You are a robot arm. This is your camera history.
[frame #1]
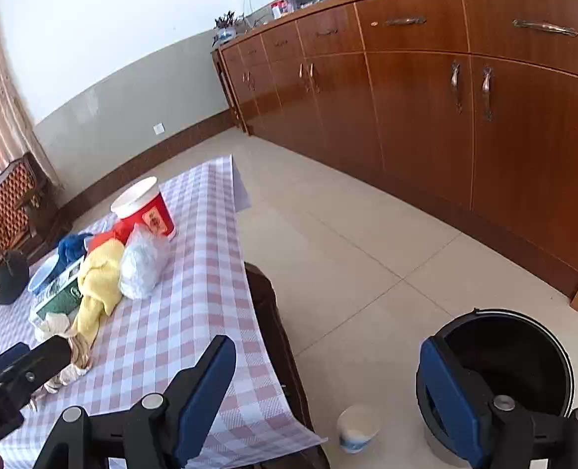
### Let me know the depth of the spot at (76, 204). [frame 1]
92in.

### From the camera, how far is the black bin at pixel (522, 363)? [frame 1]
15in.

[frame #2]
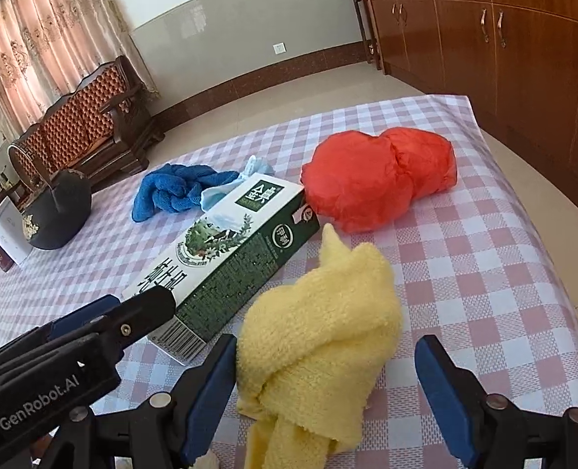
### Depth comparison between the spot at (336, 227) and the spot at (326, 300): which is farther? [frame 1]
The spot at (336, 227).

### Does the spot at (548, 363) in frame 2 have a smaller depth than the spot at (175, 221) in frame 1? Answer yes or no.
Yes.

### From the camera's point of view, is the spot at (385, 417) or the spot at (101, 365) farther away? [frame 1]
The spot at (385, 417).

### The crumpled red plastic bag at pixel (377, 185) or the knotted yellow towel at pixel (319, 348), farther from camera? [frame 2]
The crumpled red plastic bag.

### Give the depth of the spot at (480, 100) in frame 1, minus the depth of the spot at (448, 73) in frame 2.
-21in.

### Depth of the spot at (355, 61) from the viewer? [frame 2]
87in.

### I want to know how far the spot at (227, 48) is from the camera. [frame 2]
81in.

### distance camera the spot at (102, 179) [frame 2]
79in.

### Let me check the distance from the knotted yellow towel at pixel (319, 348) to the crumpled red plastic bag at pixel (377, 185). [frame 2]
4in.

